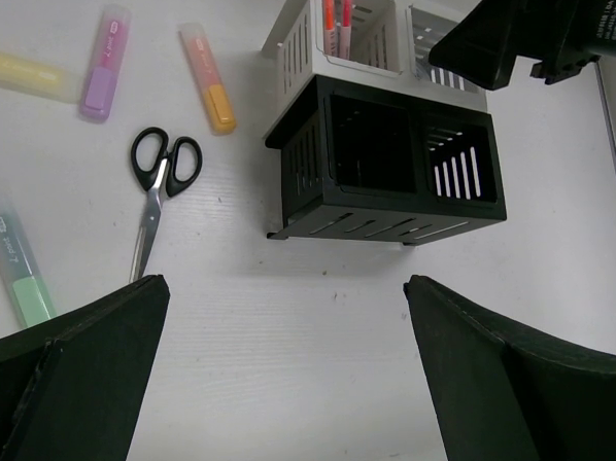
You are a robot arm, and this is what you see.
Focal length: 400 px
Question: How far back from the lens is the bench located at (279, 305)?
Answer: I'd say 39.6cm.

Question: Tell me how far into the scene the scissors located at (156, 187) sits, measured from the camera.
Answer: Estimated at 36.8cm.

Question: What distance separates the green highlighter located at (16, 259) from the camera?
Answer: 30.4cm from the camera.

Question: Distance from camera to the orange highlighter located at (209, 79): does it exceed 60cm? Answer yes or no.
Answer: no

